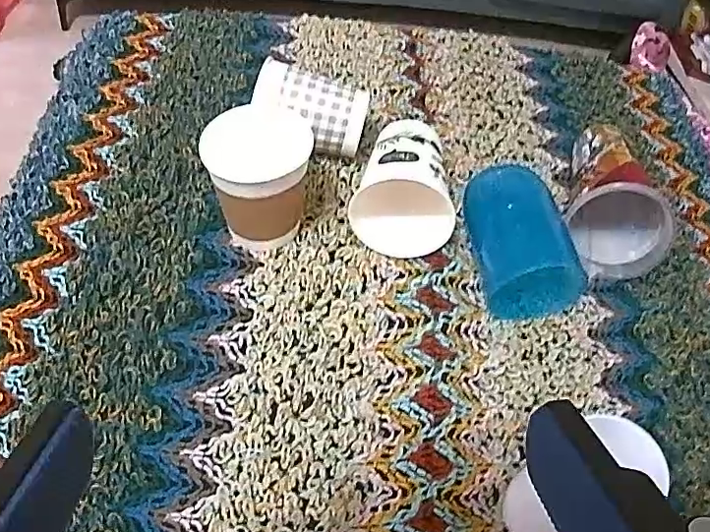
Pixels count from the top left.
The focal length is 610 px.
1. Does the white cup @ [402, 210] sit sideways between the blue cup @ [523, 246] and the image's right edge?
No.
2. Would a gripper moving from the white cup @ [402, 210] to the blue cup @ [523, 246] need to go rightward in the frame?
Yes.
